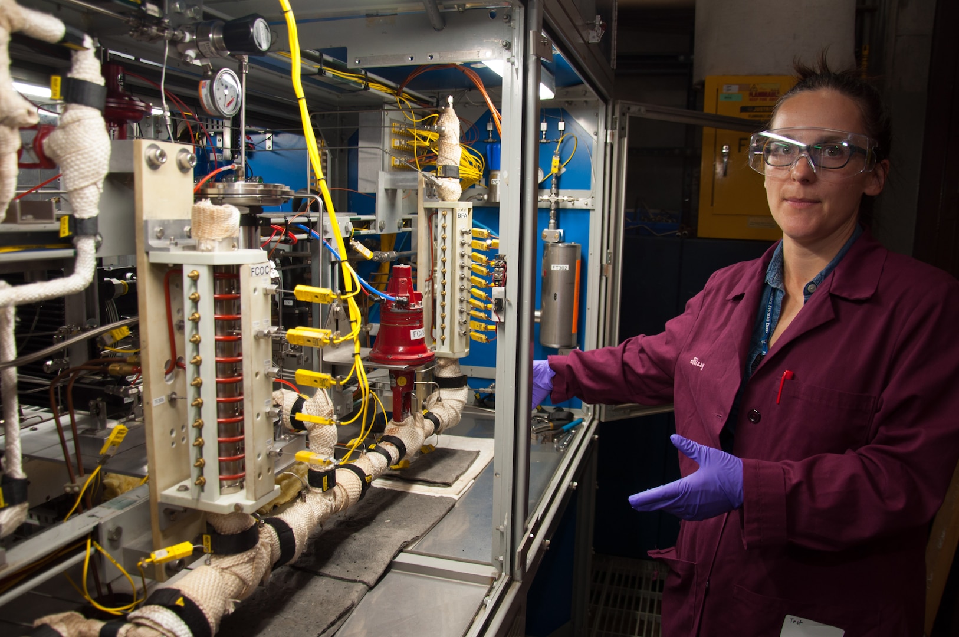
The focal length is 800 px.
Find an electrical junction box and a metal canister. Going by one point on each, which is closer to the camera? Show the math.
Electrical junction box: at (731, 158), depth ≈ 196.3 cm
Metal canister: at (560, 295), depth ≈ 172.7 cm
Compare the depths: 172.7 < 196.3
Closer to the camera: metal canister
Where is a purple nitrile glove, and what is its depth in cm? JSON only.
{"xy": [697, 485], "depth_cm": 88.3}
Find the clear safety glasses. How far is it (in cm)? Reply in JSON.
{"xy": [814, 151], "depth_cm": 92.5}
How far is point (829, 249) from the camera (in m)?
0.96
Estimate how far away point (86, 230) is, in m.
0.73
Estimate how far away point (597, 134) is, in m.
1.72
